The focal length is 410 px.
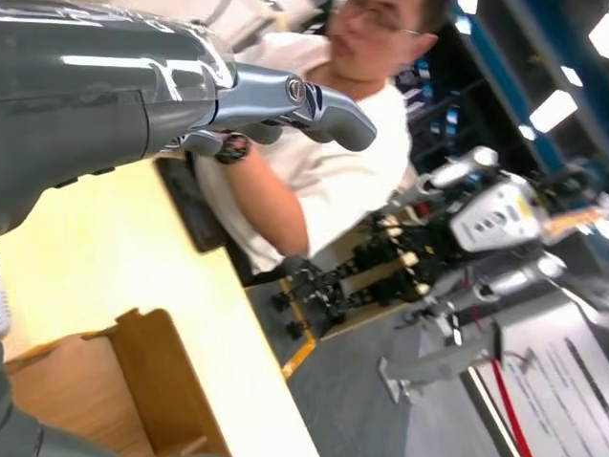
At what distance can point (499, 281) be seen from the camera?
1912 millimetres

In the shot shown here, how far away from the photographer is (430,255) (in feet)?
6.607

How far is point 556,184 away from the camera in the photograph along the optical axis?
188.7 centimetres

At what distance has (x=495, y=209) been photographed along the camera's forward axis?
1853mm

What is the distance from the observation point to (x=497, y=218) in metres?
1.851
